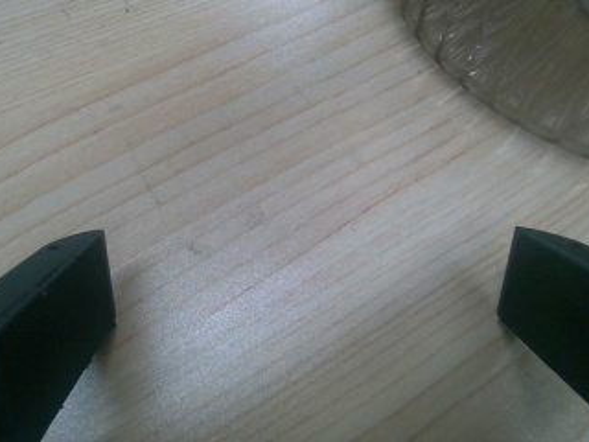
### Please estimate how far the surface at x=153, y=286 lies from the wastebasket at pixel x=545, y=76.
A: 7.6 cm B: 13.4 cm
B

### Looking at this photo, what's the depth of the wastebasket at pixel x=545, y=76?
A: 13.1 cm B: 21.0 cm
A

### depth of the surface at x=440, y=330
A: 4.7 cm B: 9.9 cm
B

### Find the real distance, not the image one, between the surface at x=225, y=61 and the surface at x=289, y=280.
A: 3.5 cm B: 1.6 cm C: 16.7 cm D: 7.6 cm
D

